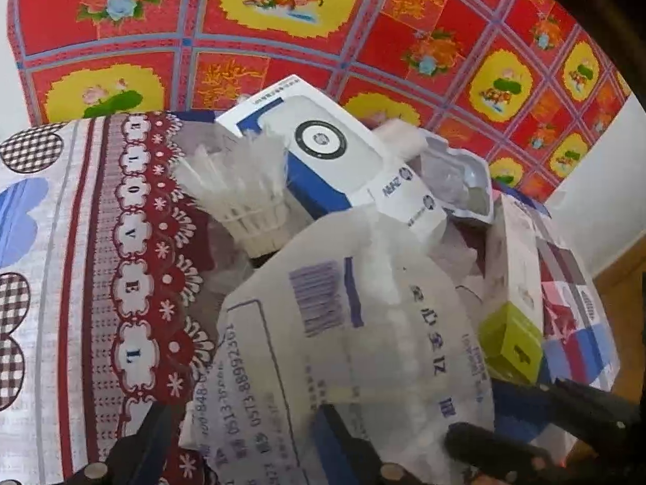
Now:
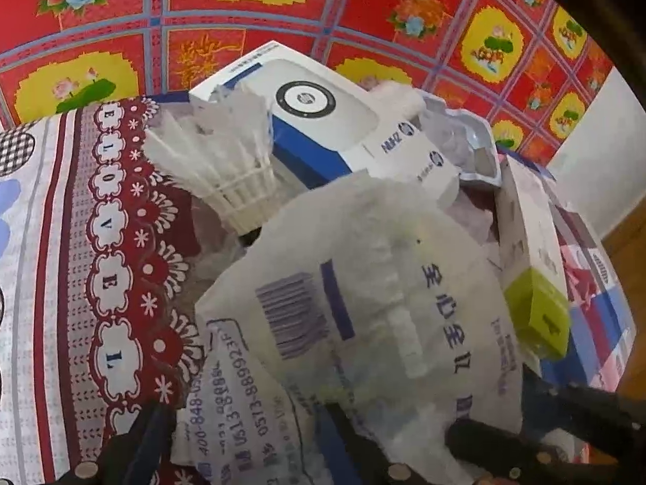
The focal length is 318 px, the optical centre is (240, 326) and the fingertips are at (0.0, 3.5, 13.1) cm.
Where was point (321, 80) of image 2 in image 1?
[336, 121]
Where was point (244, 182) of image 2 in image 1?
[260, 214]
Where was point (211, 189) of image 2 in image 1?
[231, 216]
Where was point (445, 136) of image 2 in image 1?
[443, 176]
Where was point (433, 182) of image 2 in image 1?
[423, 224]
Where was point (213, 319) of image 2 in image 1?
[222, 327]
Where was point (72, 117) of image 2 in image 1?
[100, 125]
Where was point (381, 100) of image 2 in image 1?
[387, 141]
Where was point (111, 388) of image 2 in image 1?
[129, 380]
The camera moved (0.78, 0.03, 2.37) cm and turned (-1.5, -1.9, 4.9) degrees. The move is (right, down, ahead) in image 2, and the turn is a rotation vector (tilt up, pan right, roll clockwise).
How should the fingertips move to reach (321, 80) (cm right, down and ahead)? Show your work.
In image 1: (336, 121)
Lens distortion: too large to triangulate
Estimated depth ≈ 14.0 cm
Right of the camera ≈ 4.7 cm
Down from the camera ≈ -14.4 cm
Offset = (right, down, depth) − fingertips = (4.7, -14.4, 14.0) − (0.0, 3.5, 13.1) = (4.7, -17.9, 0.9) cm
Between the fingers? no
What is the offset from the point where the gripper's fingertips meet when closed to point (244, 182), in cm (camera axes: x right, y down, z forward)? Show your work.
In image 1: (260, 214)
Lens distortion: too large to triangulate
Estimated depth ≈ 12.1 cm
Right of the camera ≈ 0.2 cm
Down from the camera ≈ -5.9 cm
Offset = (right, down, depth) − fingertips = (0.2, -5.9, 12.1) − (0.0, 3.5, 13.1) = (0.2, -9.4, -1.0) cm
Between the fingers? no
